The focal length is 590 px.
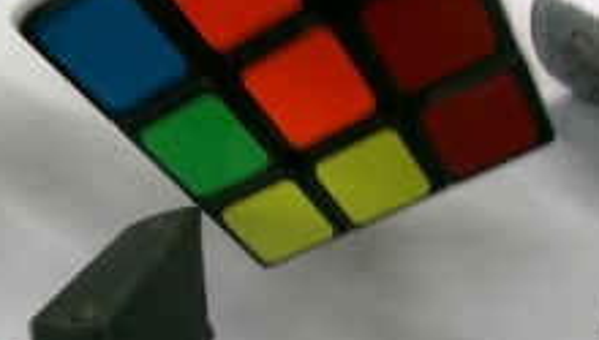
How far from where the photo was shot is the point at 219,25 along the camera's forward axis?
3.58 inches

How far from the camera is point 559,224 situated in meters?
0.14

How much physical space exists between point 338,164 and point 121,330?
0.05 m

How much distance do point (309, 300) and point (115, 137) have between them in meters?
0.10

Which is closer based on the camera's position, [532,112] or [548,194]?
[532,112]

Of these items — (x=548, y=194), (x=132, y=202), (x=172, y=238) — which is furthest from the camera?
(x=132, y=202)

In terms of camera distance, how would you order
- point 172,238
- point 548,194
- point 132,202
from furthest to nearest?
1. point 132,202
2. point 548,194
3. point 172,238

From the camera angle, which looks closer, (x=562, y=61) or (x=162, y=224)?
(x=162, y=224)

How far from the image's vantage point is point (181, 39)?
93mm

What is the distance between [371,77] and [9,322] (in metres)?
0.12

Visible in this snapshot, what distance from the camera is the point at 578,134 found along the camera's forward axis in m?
0.16

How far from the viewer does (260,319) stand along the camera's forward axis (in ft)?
0.47

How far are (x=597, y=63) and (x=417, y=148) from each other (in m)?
0.08

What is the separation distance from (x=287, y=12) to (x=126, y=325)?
49mm

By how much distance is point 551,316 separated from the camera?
0.13m

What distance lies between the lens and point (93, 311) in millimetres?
66

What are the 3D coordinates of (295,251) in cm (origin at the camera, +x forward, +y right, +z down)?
(12.2, -0.1, 1.7)

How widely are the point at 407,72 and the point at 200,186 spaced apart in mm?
43

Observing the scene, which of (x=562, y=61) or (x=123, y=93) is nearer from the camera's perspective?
(x=123, y=93)

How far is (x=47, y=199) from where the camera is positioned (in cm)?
19.1

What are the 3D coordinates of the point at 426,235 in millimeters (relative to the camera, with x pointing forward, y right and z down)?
(151, 33, 17)

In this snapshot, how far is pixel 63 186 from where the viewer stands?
0.19 metres

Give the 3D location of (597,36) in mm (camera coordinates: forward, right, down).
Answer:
(144, 75, -34)
